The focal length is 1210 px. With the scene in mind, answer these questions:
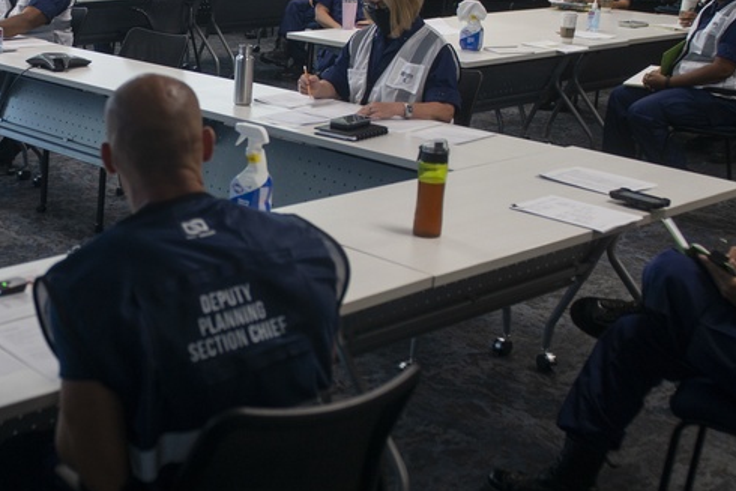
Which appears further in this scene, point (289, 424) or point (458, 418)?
point (458, 418)

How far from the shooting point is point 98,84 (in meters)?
4.64

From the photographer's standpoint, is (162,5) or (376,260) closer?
(376,260)

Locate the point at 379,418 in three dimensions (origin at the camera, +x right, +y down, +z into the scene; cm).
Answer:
(1, 24, 171)

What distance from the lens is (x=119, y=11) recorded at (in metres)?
7.78

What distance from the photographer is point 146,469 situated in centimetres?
168

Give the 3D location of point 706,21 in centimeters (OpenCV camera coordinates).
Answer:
(164, -109, 610)

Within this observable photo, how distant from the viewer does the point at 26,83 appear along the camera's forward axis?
5.10 metres

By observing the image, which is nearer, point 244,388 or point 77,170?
point 244,388

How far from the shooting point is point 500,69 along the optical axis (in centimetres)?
605

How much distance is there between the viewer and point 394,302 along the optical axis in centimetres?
275

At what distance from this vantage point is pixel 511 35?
264 inches

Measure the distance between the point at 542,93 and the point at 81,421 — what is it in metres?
5.06

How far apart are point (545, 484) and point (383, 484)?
1.22m

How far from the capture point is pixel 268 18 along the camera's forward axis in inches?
348

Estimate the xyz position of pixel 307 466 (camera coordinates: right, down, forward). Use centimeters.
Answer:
(-8, 30, 166)

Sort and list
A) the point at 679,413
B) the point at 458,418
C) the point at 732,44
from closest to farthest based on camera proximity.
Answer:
the point at 679,413 → the point at 458,418 → the point at 732,44

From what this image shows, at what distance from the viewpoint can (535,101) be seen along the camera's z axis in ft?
21.1

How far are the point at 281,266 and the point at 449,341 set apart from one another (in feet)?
7.79

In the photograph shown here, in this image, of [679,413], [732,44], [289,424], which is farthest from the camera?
[732,44]

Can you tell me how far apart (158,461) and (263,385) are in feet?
0.60

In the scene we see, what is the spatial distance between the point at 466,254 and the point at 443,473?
2.30 ft

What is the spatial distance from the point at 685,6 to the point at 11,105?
14.4 ft
